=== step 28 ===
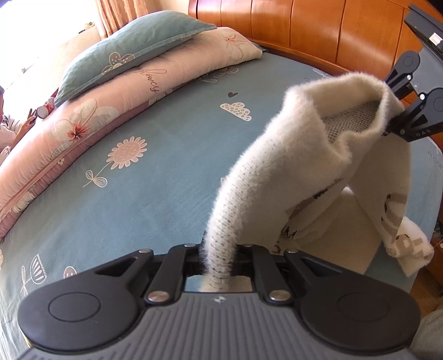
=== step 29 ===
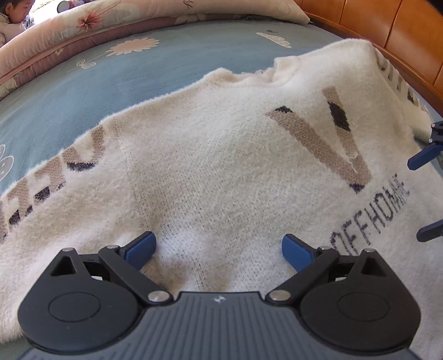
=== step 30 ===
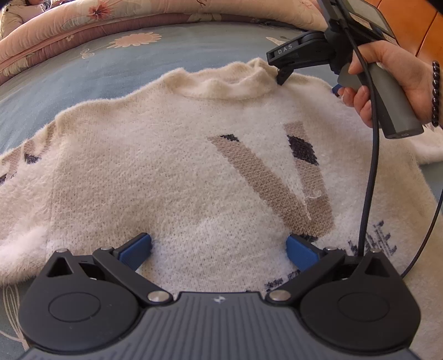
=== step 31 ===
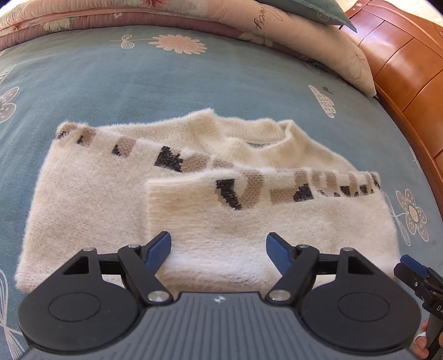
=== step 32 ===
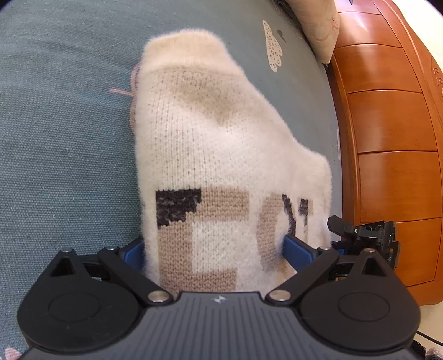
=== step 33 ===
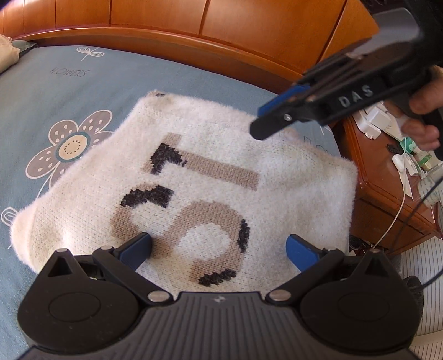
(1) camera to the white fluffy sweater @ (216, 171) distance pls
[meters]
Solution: 0.173
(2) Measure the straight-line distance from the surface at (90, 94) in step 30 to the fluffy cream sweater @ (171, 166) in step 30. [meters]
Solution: 0.210
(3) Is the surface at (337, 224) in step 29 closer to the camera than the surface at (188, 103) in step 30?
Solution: Yes
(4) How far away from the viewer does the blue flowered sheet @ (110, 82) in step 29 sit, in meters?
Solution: 0.298
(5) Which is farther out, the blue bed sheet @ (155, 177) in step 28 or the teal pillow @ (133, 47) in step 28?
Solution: teal pillow
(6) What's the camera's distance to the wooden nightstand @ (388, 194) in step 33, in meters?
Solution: 0.340
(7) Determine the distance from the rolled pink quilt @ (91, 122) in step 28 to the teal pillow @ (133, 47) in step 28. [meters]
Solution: 0.339
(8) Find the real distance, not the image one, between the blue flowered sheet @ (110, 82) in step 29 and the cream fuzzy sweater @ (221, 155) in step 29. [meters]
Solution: 0.273
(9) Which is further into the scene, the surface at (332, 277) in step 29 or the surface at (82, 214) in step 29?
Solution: surface at (82, 214) in step 29
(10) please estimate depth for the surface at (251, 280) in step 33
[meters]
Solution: 0.132
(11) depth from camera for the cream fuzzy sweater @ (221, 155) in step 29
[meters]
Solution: 0.189
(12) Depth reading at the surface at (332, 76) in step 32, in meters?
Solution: 0.644
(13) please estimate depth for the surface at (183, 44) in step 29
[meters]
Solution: 0.402
